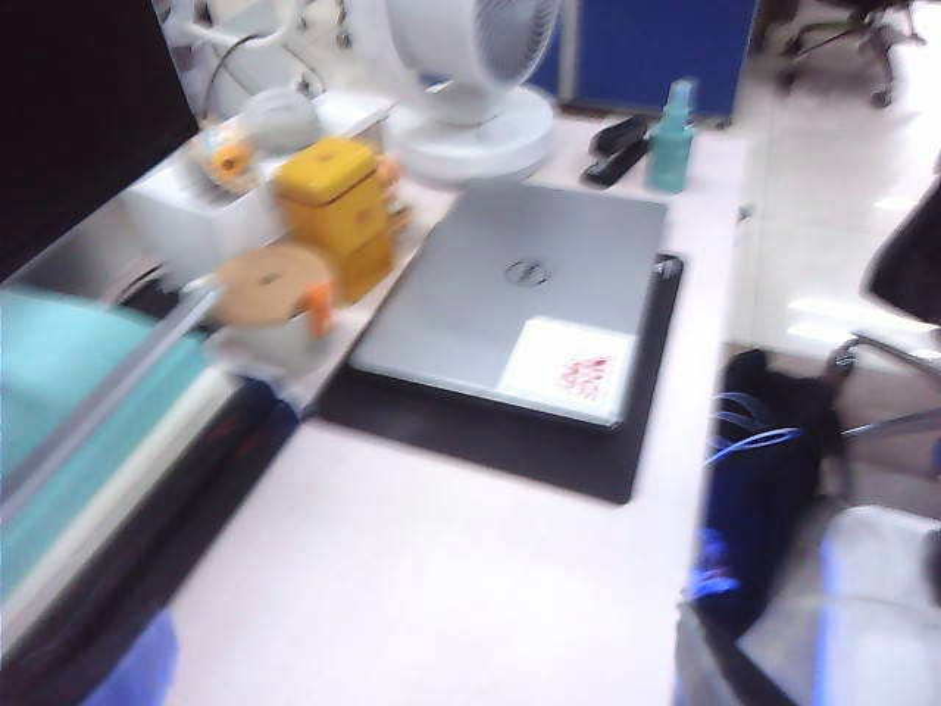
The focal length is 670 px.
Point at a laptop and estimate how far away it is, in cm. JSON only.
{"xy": [518, 308], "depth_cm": 60.3}
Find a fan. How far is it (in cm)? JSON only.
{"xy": [456, 58], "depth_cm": 69.0}
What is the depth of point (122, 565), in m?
0.42
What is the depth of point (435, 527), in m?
0.48
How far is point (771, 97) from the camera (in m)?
2.64
